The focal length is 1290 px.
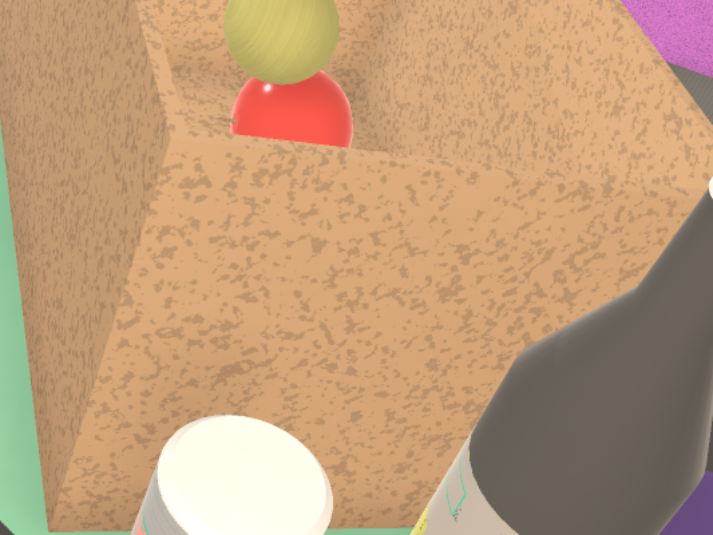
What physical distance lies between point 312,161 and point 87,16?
0.166m

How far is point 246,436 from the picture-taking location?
47.6 centimetres

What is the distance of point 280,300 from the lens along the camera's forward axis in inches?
19.62

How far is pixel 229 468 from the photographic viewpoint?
1.516ft

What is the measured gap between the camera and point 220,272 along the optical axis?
47.9 cm

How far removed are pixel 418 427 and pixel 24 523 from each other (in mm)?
179

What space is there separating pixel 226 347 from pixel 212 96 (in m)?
0.379

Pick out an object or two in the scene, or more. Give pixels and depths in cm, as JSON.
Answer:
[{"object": "ball", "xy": [281, 26], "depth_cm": 70.7}, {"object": "bottle", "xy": [612, 405], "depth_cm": 41.9}]

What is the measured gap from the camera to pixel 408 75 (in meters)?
0.842

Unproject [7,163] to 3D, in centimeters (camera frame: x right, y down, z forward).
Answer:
(-19.9, -5.9, 73.1)

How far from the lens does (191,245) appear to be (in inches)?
18.35

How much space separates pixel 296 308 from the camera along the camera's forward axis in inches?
19.84

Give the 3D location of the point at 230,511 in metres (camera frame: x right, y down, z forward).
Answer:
(-0.044, 0.085, 0.448)

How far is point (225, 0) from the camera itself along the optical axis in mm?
837
